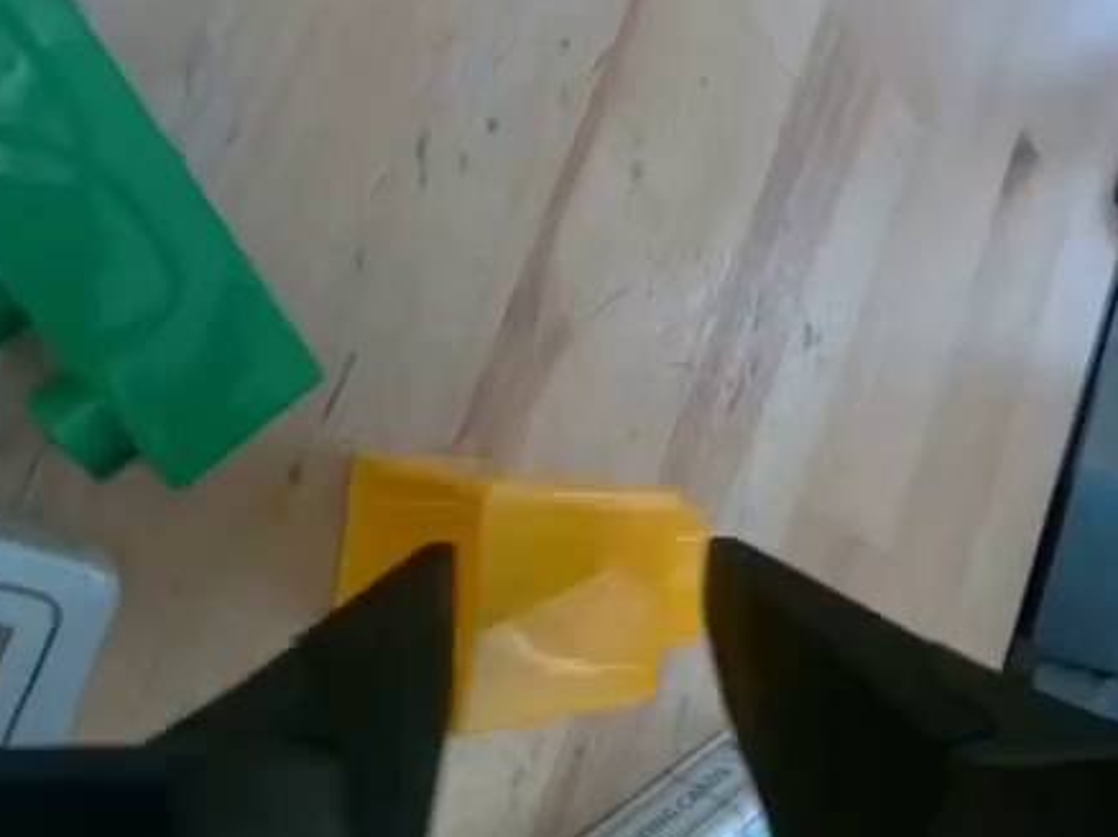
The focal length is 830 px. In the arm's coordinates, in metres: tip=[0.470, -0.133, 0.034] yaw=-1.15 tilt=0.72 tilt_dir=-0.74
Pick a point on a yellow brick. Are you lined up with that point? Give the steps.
Yellow brick: at (524, 590)
Where the gripper would land if lowered straight down: (575, 566)
Gap right in the image ~ -0.011 m
Gap up in the image ~ 0.000 m
Image right, in the arm's axes = (cos(yaw), sin(yaw)) = (cos(-1.15), sin(-1.15)) = (0.408, -0.913)
Image up, in the arm's axes = (-sin(yaw), cos(yaw)) = (0.913, 0.408)
Move = gap right * image right + gap up * image up = -0.011 * (0.408, -0.913) + 0.000 * (0.913, 0.408) = (-0.004, 0.010) m
Target = tip + move = (0.470, -0.133) + (-0.004, 0.010) = (0.466, -0.123) m
Distance to move = sqrt((-0.004)**2 + 0.010**2) = 0.011 m
Lined up (within 0.02 m)? 0.011 < 0.02, so yes
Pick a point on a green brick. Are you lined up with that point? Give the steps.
Green brick: at (21, 197)
Where the gripper would land if lowered straight down: (575, 566)
Gap right in the image ~ -0.063 m
Gap up in the image ~ 0.040 m
Image right, in the arm's axes = (cos(yaw), sin(yaw)) = (cos(-1.15), sin(-1.15)) = (0.408, -0.913)
Image up, in the arm's axes = (-sin(yaw), cos(yaw)) = (0.913, 0.408)
Move = gap right * image right + gap up * image up = -0.063 * (0.408, -0.913) + 0.040 * (0.913, 0.408) = (0.011, 0.074) m
Target = tip + move = (0.470, -0.133) + (0.011, 0.074) = (0.481, -0.059) m
Distance to move = sqrt(0.011**2 + 0.074**2) = 0.075 m
Lined up (within 0.02 m)? 0.075 >= 0.02, so no
